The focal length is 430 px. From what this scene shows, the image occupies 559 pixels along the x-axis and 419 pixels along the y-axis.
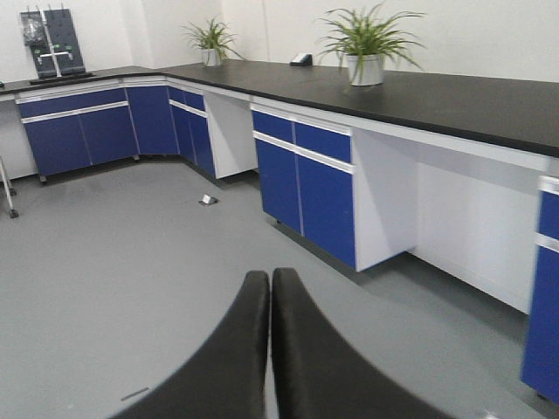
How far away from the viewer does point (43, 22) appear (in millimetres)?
3598

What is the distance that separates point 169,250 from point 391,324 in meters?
1.181

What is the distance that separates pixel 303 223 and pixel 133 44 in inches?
110.68

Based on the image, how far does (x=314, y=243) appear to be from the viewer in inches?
78.59

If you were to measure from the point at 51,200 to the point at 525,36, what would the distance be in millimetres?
2998

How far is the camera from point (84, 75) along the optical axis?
3.582 metres

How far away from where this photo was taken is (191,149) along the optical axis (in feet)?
10.847

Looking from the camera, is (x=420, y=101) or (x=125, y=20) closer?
(x=420, y=101)

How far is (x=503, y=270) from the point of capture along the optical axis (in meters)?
1.568

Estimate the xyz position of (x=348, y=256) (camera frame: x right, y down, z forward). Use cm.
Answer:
(33.4, 27.4, 178.9)

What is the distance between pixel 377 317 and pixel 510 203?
614 mm

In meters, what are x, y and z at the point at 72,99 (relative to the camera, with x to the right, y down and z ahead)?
(-1.512, -0.700, 3.347)

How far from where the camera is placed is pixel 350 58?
1868 millimetres

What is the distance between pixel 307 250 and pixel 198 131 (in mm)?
1360

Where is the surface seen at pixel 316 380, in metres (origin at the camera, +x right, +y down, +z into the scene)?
(0.007, 0.030, 0.067)

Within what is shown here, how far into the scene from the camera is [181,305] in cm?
179.5

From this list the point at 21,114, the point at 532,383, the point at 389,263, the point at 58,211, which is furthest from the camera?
the point at 21,114

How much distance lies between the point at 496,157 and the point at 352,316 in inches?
32.79

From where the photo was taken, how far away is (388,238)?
1.803 metres

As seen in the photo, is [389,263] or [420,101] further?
[389,263]

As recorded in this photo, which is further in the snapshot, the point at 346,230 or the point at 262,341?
the point at 346,230

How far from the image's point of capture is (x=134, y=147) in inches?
145.51

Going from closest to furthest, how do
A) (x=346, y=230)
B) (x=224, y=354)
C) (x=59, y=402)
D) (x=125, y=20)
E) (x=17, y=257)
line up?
(x=224, y=354) < (x=59, y=402) < (x=346, y=230) < (x=17, y=257) < (x=125, y=20)
